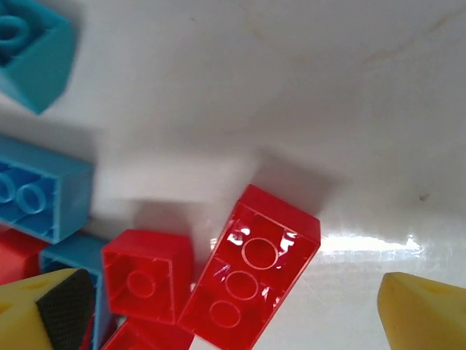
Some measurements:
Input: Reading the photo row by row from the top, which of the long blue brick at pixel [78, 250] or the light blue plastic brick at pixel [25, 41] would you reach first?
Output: The light blue plastic brick
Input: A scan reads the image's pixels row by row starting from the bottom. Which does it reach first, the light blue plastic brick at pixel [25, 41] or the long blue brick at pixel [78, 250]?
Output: The long blue brick
